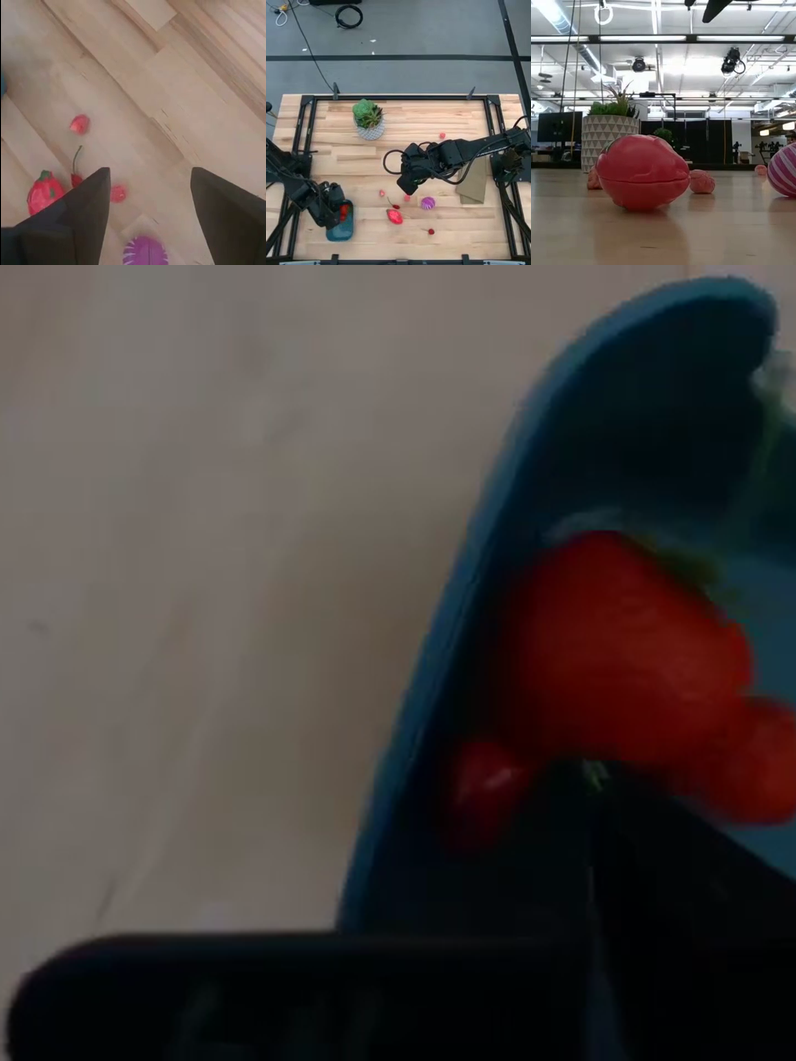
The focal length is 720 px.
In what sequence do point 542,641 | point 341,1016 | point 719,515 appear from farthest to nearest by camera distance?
point 719,515 > point 542,641 > point 341,1016

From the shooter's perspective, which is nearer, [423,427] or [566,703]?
[566,703]

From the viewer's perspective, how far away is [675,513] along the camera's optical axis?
126 millimetres

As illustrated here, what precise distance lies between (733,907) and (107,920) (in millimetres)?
116

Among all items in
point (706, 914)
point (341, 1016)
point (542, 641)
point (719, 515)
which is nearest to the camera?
point (341, 1016)

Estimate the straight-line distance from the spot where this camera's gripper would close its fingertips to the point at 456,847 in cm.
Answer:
2.2

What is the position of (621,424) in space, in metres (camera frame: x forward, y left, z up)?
(0.108, -0.035, 0.037)

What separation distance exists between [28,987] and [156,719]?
0.325 ft

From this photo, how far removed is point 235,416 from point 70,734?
0.063 m

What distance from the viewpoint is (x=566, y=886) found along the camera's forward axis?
6.4 cm

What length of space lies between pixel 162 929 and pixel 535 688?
0.084 metres

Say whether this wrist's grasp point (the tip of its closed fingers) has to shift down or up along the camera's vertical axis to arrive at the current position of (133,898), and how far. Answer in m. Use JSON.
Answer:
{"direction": "down", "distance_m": 0.022}

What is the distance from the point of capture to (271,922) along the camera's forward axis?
13.8 cm

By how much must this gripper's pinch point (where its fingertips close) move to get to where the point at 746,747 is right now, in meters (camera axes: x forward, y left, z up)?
(0.002, -0.028, 0.006)

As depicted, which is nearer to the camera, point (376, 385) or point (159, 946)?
point (159, 946)

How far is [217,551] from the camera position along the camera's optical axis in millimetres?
134

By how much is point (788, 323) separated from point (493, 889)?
134 mm

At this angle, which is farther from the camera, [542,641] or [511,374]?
[511,374]

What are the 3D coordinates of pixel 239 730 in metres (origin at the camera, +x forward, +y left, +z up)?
(0.136, 0.028, -0.012)

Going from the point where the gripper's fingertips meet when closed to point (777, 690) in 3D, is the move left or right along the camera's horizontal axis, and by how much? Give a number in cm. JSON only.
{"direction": "right", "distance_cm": 4.5}

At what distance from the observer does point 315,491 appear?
0.439 ft

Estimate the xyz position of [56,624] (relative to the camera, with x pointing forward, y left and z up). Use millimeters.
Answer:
(134, 58, 7)

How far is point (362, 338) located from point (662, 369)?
5.8cm

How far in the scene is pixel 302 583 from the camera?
0.135m

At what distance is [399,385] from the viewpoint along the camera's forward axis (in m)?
0.133

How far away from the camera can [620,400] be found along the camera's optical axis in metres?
0.102

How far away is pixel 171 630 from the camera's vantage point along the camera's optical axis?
0.134 metres
